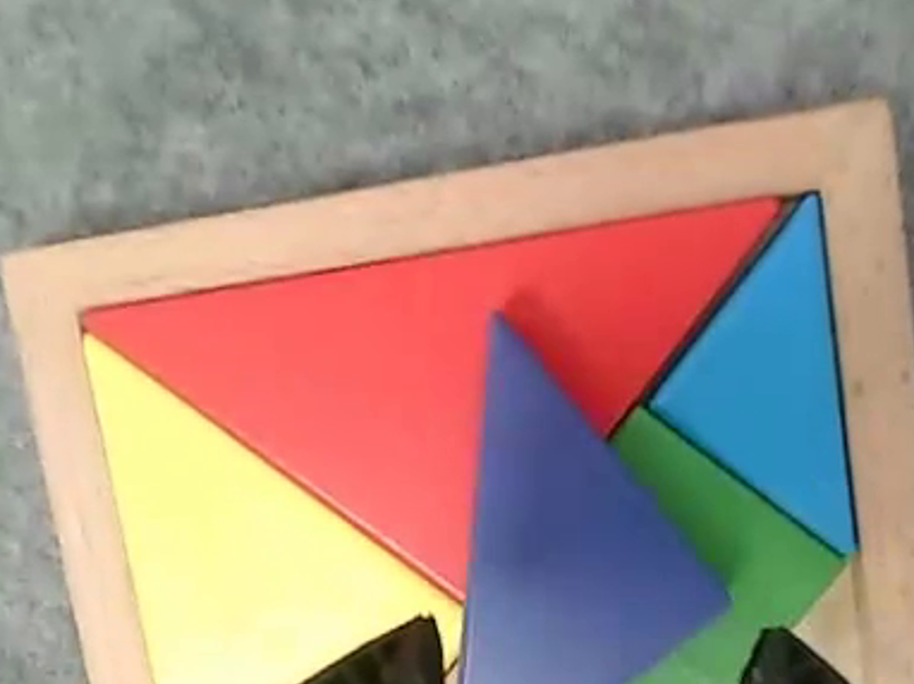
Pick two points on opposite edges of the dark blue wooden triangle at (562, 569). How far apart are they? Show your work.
Real size ≈ 3.5 cm
Edges: (470, 561), (723, 583)
Apparent size = √((723 − 470)² + (583 − 561)²) = 254 px
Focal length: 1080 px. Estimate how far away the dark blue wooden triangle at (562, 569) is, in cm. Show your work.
Depth = focal length × real size / apparent size = 1080 × 3.5 / 254 = 14.9 cm
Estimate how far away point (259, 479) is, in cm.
16.0
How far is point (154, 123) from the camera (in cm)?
15.8
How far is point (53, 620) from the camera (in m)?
0.177
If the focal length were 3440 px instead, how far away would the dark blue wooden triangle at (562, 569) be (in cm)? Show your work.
Depth = focal length × real size / apparent size = 3440 × 3.5 / 254 = 47.4 cm
